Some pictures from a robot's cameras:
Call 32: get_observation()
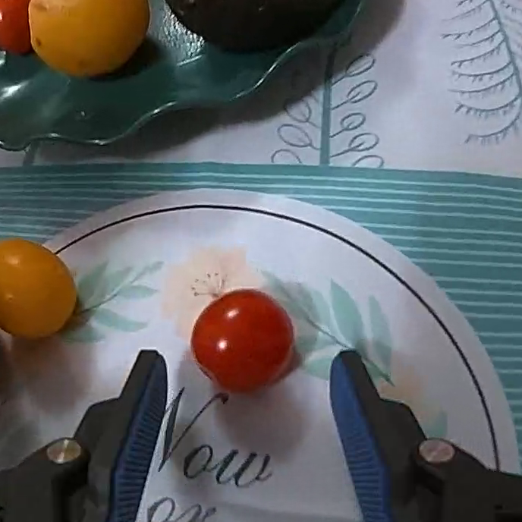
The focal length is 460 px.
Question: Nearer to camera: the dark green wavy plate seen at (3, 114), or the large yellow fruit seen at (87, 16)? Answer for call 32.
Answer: The large yellow fruit

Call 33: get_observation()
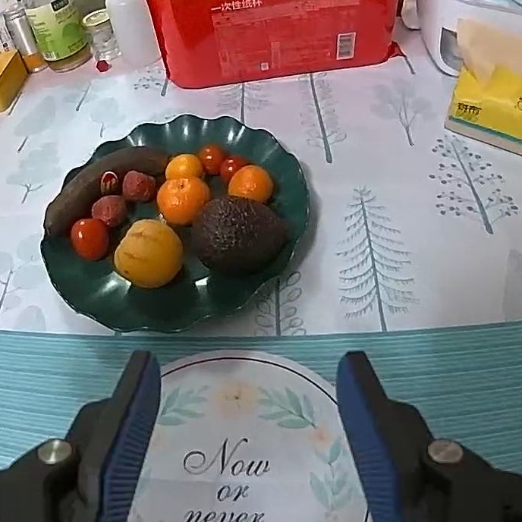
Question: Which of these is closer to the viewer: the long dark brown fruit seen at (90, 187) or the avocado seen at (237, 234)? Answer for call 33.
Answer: The avocado

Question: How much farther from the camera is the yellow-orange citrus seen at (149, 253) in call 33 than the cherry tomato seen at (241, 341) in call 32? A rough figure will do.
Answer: 23 centimeters

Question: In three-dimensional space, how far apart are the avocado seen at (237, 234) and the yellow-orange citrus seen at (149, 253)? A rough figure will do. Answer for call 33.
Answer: Approximately 7 centimeters

